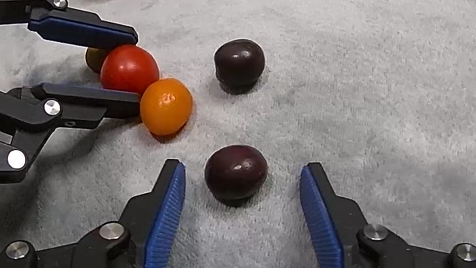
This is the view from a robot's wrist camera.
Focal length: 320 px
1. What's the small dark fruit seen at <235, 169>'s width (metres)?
0.023 m.
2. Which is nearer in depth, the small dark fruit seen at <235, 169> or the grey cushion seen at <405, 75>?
The small dark fruit.
